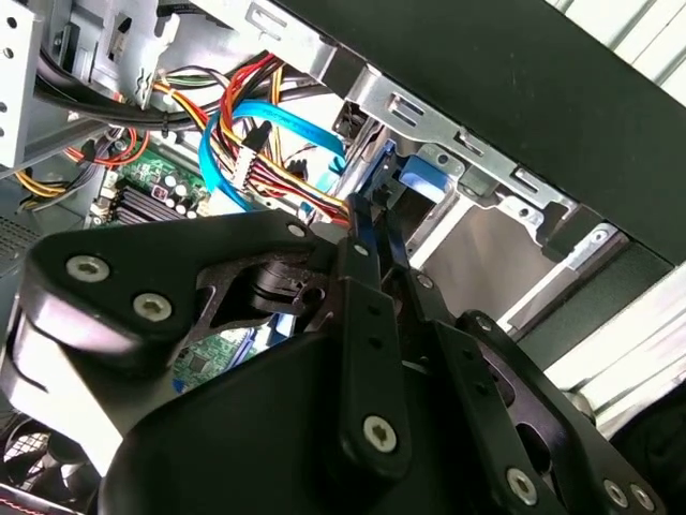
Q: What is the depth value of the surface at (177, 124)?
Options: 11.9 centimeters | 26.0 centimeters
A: 26.0 centimeters
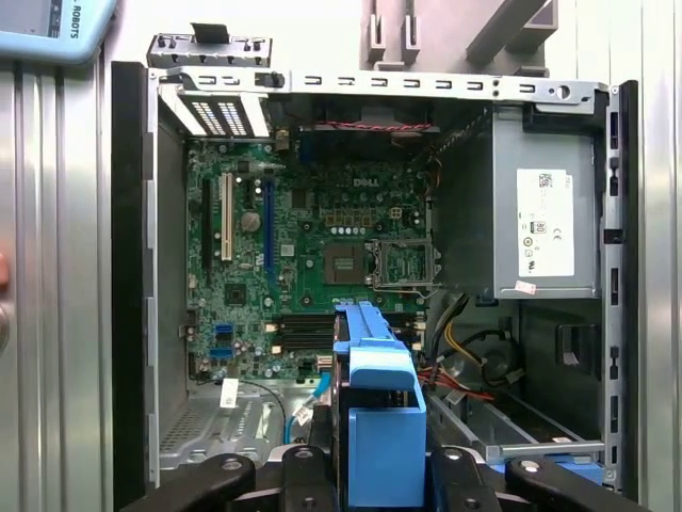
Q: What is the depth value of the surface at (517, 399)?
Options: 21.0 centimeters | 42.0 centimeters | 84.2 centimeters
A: 42.0 centimeters
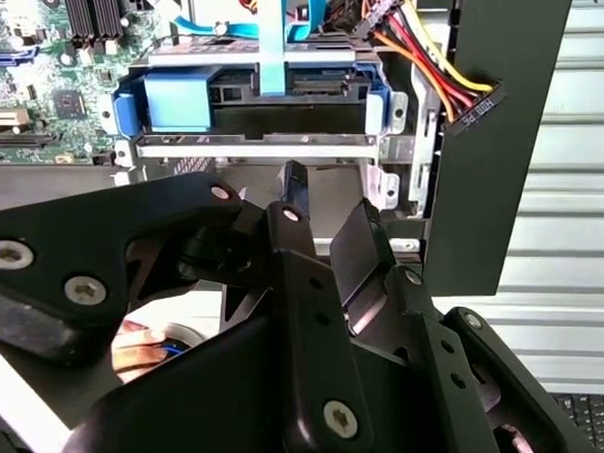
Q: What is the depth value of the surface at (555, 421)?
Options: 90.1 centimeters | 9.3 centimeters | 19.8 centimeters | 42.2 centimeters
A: 9.3 centimeters
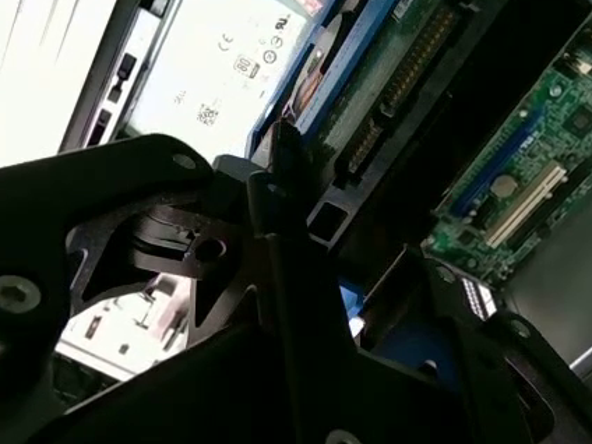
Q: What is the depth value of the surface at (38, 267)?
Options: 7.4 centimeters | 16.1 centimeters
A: 7.4 centimeters
